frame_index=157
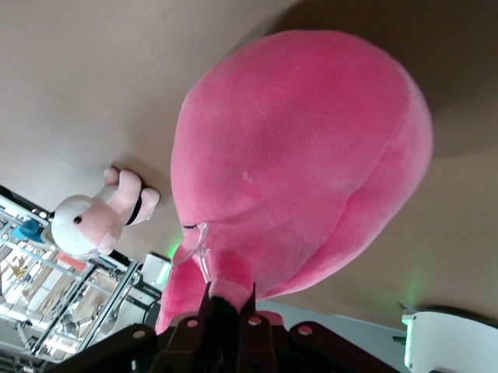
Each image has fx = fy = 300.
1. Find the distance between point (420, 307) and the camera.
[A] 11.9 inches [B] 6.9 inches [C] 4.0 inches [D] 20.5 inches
D
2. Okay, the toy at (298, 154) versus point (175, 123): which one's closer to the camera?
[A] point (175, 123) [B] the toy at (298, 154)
B
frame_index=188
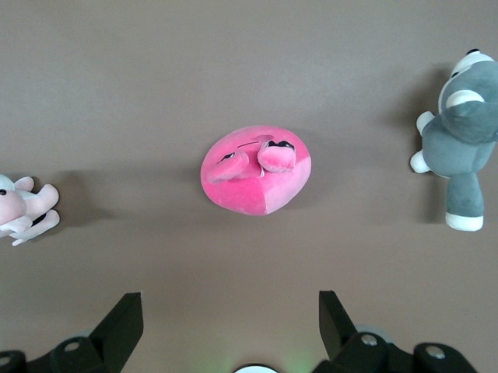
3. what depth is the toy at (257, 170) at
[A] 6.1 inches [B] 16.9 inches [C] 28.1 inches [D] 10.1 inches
B
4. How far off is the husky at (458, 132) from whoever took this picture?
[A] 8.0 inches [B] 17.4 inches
B
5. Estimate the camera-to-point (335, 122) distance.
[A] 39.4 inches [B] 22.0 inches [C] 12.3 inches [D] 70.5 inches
B
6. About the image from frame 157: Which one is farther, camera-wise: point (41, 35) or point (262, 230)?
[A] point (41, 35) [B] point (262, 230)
A
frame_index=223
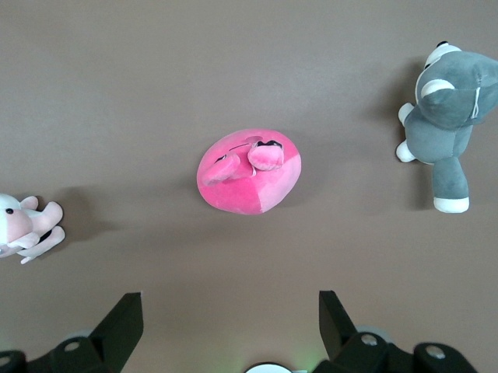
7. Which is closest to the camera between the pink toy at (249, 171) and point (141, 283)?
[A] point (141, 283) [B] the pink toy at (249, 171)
B
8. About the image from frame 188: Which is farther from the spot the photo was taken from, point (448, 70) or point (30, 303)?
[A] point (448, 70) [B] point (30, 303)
B
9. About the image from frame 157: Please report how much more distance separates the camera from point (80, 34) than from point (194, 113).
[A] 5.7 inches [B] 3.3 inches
A
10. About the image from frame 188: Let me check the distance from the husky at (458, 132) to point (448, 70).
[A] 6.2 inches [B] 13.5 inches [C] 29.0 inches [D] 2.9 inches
A
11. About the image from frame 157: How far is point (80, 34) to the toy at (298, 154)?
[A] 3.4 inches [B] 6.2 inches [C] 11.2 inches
C
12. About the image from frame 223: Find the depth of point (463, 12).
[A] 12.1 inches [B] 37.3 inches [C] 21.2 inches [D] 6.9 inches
C
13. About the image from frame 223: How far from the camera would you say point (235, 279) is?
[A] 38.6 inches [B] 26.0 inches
B
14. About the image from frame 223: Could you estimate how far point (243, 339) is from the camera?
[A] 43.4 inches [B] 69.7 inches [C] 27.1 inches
C
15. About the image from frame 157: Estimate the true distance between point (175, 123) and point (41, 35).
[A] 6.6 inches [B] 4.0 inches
A
